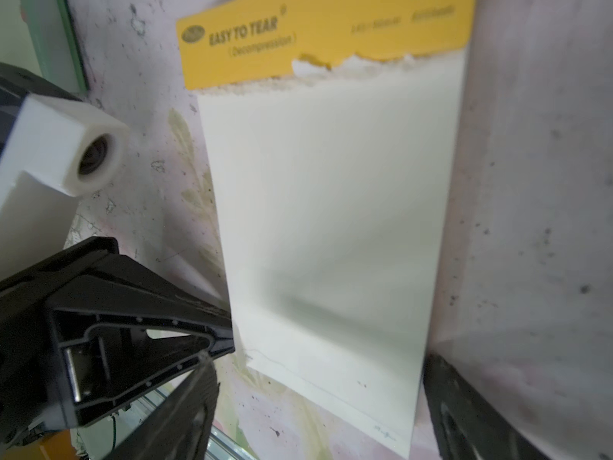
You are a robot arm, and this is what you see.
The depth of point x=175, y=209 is 0.155 m.
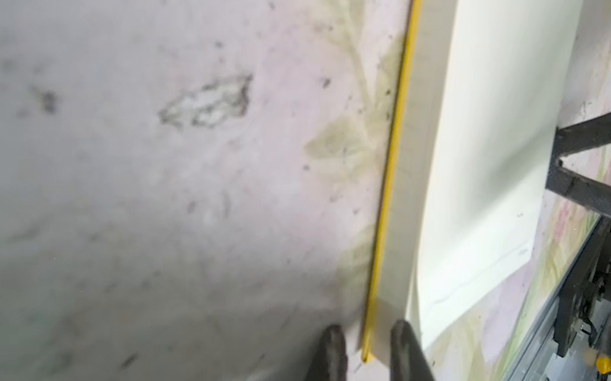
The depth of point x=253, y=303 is 0.081 m.
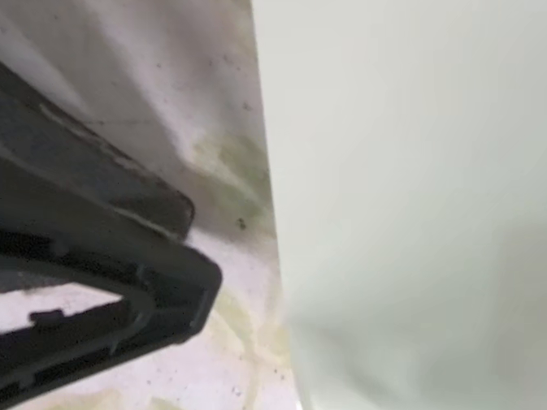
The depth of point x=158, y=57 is 0.109 m.
